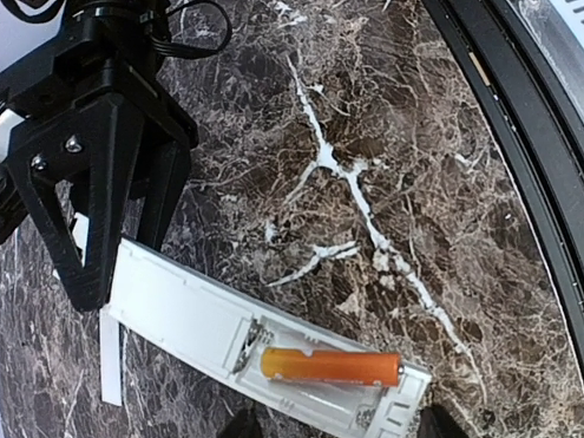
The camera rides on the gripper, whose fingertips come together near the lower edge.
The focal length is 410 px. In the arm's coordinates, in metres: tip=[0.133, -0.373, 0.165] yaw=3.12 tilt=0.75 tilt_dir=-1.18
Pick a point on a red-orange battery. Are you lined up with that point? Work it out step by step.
Red-orange battery: at (376, 370)
Where the gripper would land if lowered vertically: (366, 405)
Offset right in the image ≈ 0.006 m
Offset up in the image ≈ 0.012 m
Image right, in the arm's axes = (cos(yaw), sin(yaw)) = (cos(3.12), sin(3.12)) = (-1.000, 0.022)
Image up, in the arm's axes = (-sin(yaw), cos(yaw)) = (-0.022, -1.000)
Move = offset right × image right + offset up × image up = 0.006 × (-1.000, 0.022) + 0.012 × (-0.022, -1.000) = (-0.006, -0.012) m
Target = tip + move = (0.133, -0.373) + (-0.006, -0.012) = (0.127, -0.385) m
Distance to move = √((-0.006)² + (-0.012)²) = 0.013 m
Lined up (within 0.02 m)? 0.013 < 0.02, so yes
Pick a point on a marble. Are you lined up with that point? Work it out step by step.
Marble: at (353, 201)
Where the gripper would land if lowered vertically: (366, 405)
Offset right in the image ≈ -0.044 m
Offset up in the image ≈ 0.103 m
Image right, in the arm's axes = (cos(yaw), sin(yaw)) = (cos(3.12), sin(3.12)) = (-1.000, 0.022)
Image up, in the arm's axes = (-sin(yaw), cos(yaw)) = (-0.022, -1.000)
Move = offset right × image right + offset up × image up = -0.044 × (-1.000, 0.022) + 0.103 × (-0.022, -1.000) = (0.042, -0.104) m
Target = tip + move = (0.133, -0.373) + (0.042, -0.104) = (0.175, -0.477) m
Distance to move = √(0.042² + (-0.104)²) = 0.112 m
Lined up (within 0.02 m)? 0.112 ≥ 0.02, so no
